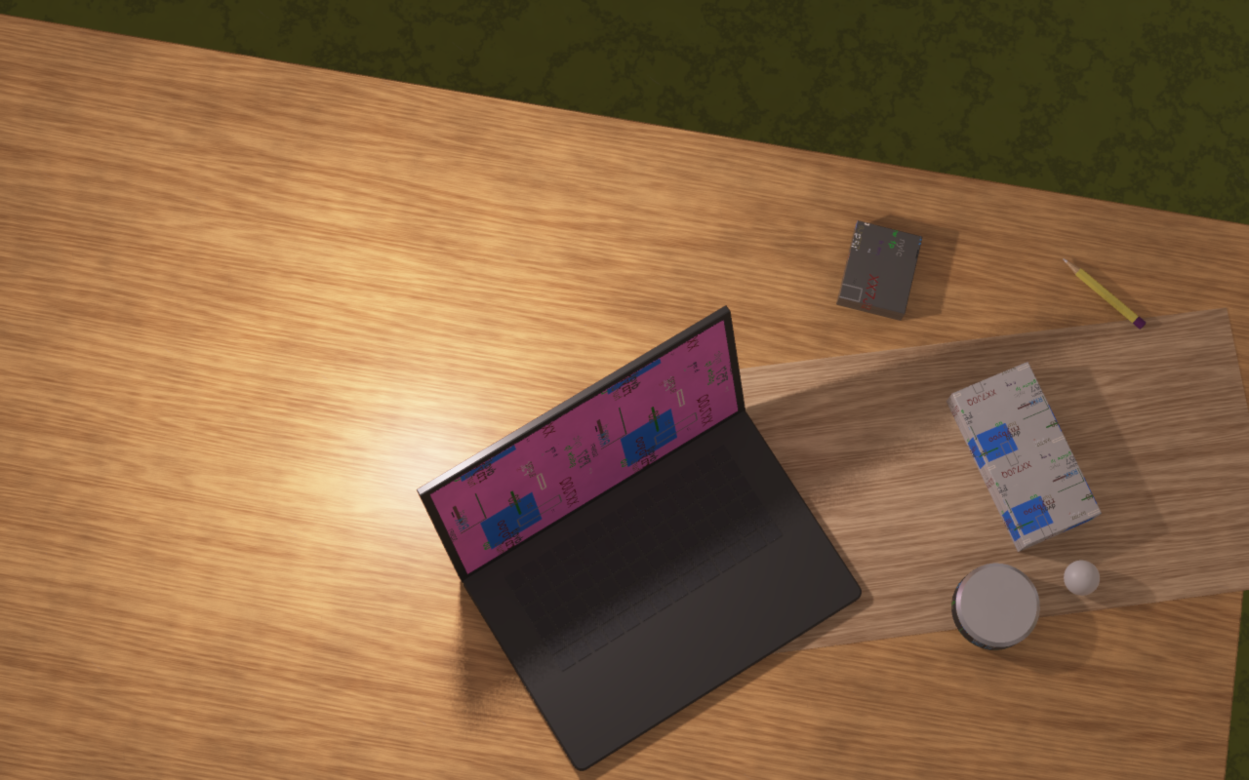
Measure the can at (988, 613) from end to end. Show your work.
Physical size: about 8.9 cm
Endpoints: (965, 637), (1026, 576)
Size in pixels = sqrt((1026 - 965)^2 + (637 - 576)^2) = 86 px
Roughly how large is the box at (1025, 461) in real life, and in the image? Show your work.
Physical size: about 17.4 cm
Endpoints: (986, 379), (1060, 533)
Size in pixels = sqrt((1060 - 986)^2 + (533 - 379)^2) = 171 px
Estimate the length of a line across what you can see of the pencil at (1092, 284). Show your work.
Physical size: about 10.7 cm
Endpoints: (1064, 260), (1142, 325)
Size in pixels = sqrt((1142 - 1064)^2 + (325 - 260)^2) = 102 px
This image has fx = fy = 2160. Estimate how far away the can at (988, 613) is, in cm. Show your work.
Depth = focal length * physical size / size in pixels = 2160 * 8.9 / 86 = 223.5 cm
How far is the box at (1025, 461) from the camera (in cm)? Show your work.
Depth = focal length * physical size / size in pixels = 2160 * 17.4 / 171 = 219.8 cm
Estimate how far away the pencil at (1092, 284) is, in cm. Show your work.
Depth = focal length * physical size / size in pixels = 2160 * 10.7 / 102 = 226.6 cm
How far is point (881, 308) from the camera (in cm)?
224.5
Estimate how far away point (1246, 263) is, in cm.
229.7
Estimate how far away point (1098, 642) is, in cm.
219.6
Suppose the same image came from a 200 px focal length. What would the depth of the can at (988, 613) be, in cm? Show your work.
Depth = focal length * physical size / size in pixels = 200 * 8.9 / 86 = 20.7 cm
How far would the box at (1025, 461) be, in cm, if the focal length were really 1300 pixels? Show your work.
Depth = focal length * physical size / size in pixels = 1300 * 17.4 / 171 = 132.3 cm
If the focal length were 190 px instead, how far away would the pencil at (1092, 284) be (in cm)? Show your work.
Depth = focal length * physical size / size in pixels = 190 * 10.7 / 102 = 19.9 cm
